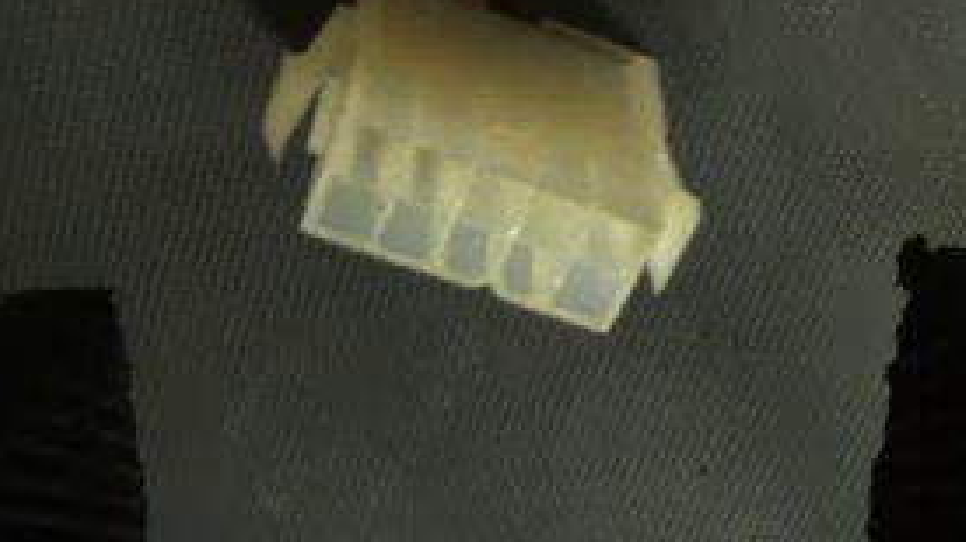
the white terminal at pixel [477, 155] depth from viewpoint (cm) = 14.8
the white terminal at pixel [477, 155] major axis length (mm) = 35
